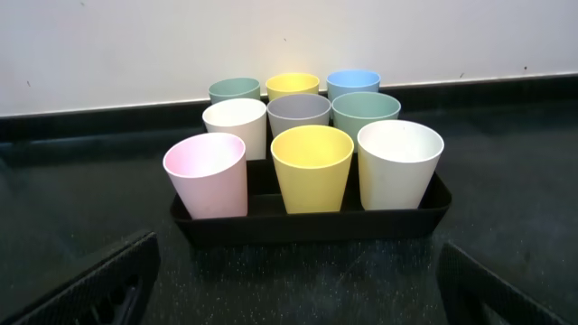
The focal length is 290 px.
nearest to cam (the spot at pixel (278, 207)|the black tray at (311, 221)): the black tray at (311, 221)
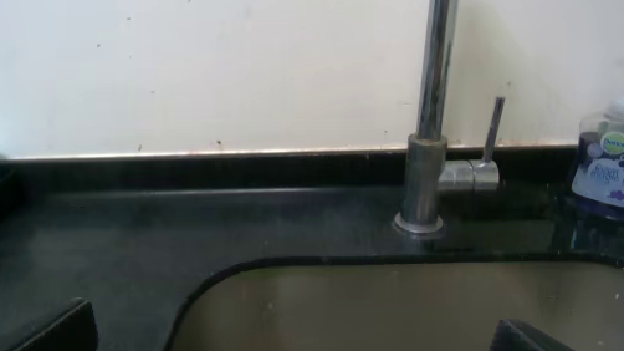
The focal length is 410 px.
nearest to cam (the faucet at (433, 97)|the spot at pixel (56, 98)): the faucet at (433, 97)
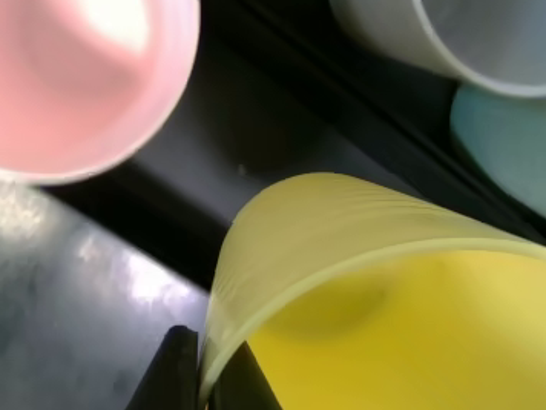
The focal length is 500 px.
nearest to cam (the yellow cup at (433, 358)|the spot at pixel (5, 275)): the yellow cup at (433, 358)
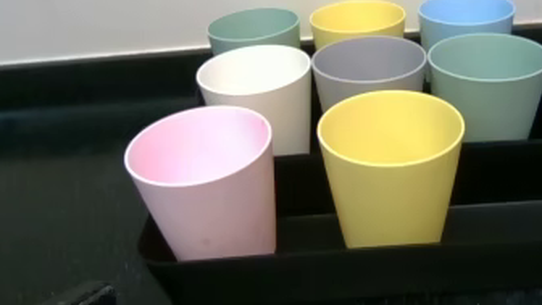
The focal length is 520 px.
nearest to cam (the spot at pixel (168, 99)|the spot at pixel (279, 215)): the spot at pixel (279, 215)
